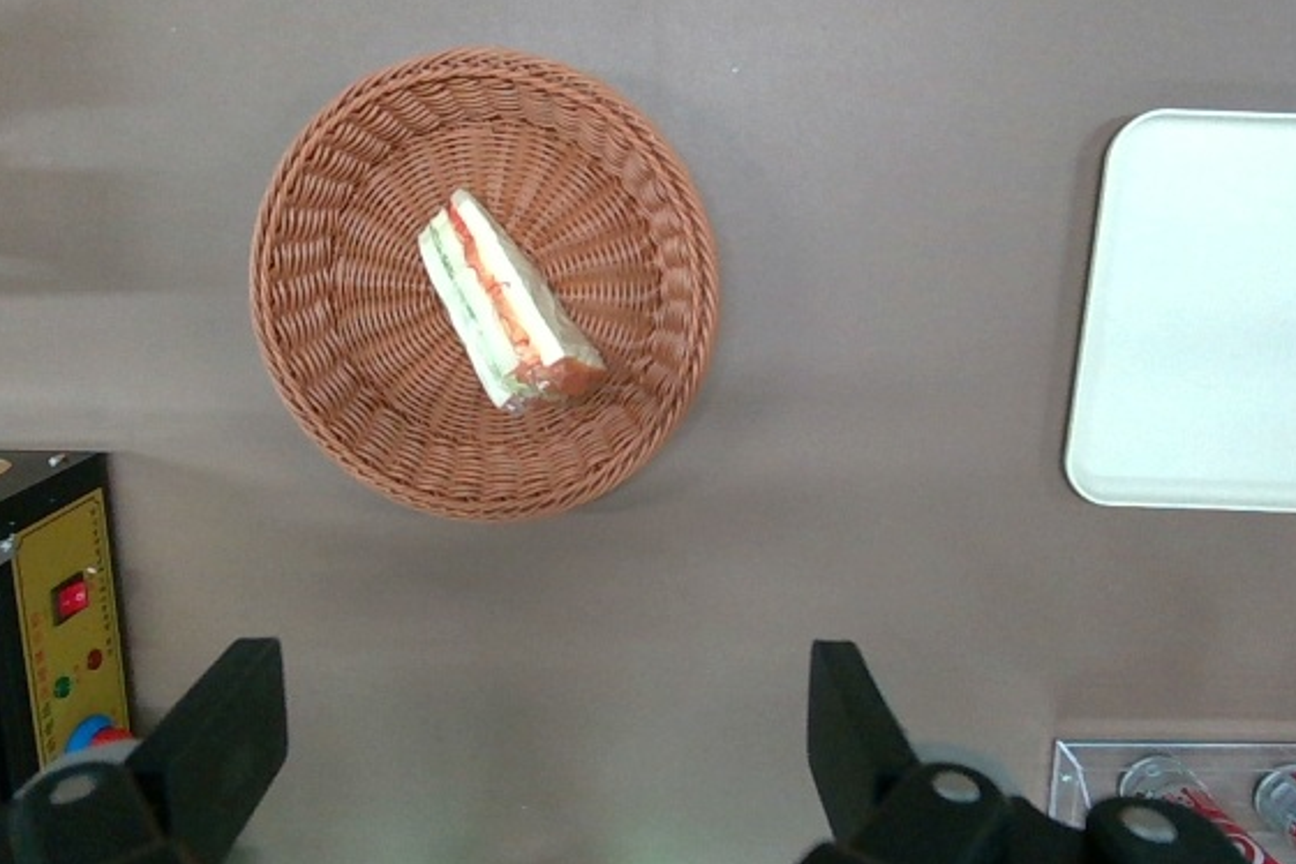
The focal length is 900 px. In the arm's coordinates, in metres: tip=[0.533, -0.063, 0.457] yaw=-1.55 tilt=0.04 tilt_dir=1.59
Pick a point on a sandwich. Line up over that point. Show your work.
Sandwich: at (530, 354)
Where the gripper would land: (625, 336)
Error right in the image ~ -0.049 m
Error up in the image ~ 0.005 m (measured in the arm's xy plane; from this camera angle, the point appears below the landing spot)
Image right, in the arm's axes = (cos(yaw), sin(yaw)) = (cos(-1.55), sin(-1.55)) = (0.021, -1.000)
Image up, in the arm's axes = (-sin(yaw), cos(yaw)) = (1.000, 0.021)
Move = error right * image right + error up * image up = -0.049 * (0.021, -1.000) + 0.005 * (1.000, 0.021) = (0.004, 0.049) m
New position = tip + move = (0.533, -0.063) + (0.004, 0.049) = (0.537, -0.014) m
Length of the move = sqrt(0.004**2 + 0.049**2) = 0.049 m
Lined up to begin with (within 0.02 m)? 0.049 >= 0.02, so no
